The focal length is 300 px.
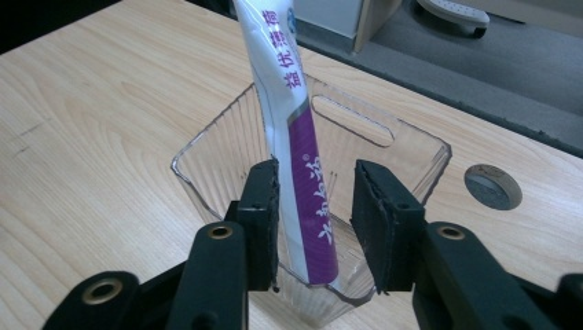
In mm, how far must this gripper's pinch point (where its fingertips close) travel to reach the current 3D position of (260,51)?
73

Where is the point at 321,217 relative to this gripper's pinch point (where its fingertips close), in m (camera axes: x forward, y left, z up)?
(0.055, -0.008, -0.023)

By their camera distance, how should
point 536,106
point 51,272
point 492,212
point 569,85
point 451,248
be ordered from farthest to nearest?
point 569,85
point 536,106
point 492,212
point 51,272
point 451,248

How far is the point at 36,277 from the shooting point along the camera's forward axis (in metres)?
0.215

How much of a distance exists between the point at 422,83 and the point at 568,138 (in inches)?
23.18

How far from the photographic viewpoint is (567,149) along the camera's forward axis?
3.719 ft

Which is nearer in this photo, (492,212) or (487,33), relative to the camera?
(492,212)

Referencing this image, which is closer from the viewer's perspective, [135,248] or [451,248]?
[451,248]

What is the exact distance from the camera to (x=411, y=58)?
145.3 cm

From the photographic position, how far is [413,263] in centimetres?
7.3

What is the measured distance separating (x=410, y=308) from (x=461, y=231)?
0.172 m

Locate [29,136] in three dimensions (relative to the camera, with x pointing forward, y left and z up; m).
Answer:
(0.292, 0.257, 0.028)

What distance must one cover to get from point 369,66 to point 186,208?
4.394 feet

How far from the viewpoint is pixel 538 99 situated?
1.295 metres

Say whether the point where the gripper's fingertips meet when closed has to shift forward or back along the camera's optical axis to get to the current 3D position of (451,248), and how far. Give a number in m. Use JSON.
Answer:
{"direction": "back", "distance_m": 0.051}

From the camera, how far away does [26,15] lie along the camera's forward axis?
3.610ft

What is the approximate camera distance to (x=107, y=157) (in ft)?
0.916

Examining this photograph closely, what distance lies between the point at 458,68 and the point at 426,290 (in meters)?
1.628

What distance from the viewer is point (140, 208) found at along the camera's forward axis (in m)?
0.249

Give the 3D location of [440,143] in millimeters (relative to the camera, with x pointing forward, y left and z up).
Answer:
(146, -74, 10)

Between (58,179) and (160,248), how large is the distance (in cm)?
12.3

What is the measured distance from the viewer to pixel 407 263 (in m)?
0.073

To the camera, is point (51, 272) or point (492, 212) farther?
point (492, 212)

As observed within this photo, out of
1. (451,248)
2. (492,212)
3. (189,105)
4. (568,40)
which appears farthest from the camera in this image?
(568,40)

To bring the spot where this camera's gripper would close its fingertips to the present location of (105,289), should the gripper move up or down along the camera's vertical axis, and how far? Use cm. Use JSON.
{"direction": "down", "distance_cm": 1.7}

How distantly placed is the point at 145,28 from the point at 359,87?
1.002 feet

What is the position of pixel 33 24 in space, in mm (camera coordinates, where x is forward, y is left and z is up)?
(1127, 975, 534)
